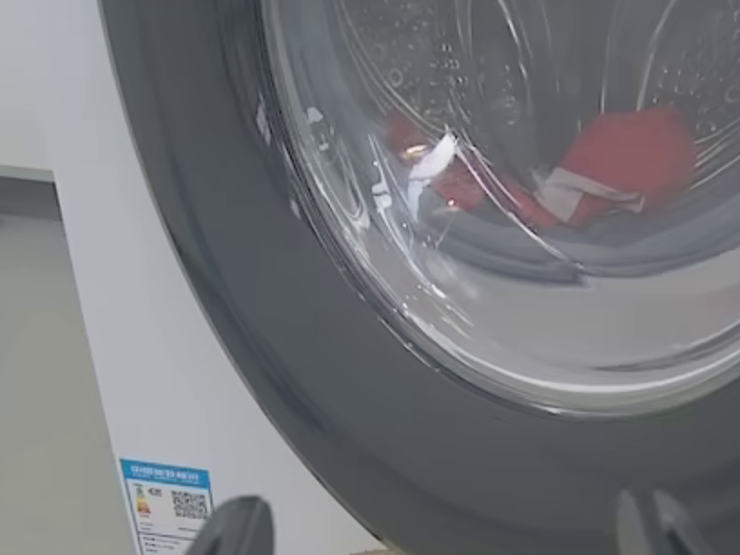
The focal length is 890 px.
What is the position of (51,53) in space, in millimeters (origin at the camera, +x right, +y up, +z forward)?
(-159, 111, 480)

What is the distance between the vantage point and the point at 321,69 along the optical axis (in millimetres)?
475

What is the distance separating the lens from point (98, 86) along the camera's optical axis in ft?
1.59

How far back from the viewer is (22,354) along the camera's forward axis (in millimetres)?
958

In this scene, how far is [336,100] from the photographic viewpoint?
0.48 metres

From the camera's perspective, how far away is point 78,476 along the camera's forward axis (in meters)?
0.78

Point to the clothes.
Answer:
(623,164)

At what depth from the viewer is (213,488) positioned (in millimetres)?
585

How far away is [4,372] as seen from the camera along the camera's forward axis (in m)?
0.93

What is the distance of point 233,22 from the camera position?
0.45 meters

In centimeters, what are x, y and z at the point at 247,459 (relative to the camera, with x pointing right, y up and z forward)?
(-7.8, -11.8, 57.2)
